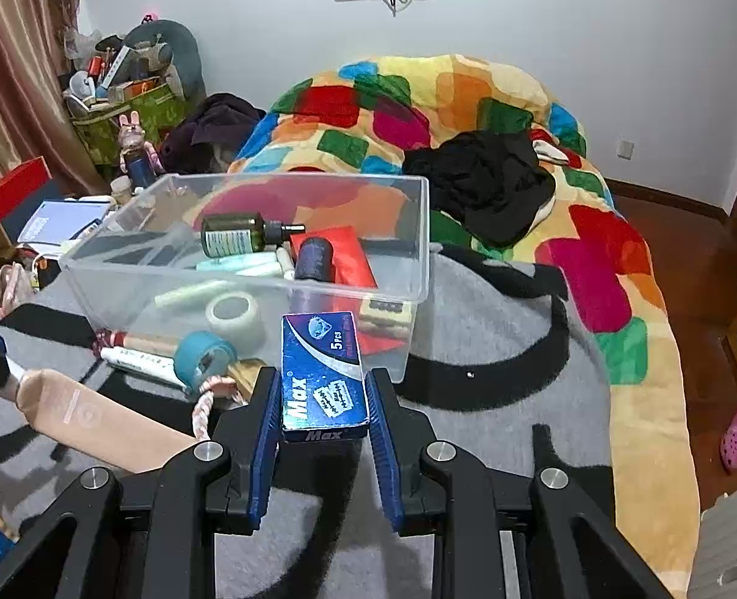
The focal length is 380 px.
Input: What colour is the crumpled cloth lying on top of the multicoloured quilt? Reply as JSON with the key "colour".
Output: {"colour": "black"}
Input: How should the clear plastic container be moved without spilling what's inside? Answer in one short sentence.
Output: Keep it level and support it from both sides, since it is open and full of loose items.
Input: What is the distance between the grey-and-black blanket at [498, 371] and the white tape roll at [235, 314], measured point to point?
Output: around 6.7 inches
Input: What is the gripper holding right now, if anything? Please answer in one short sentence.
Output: It is holding a small box labelled "Max" between its jaws.
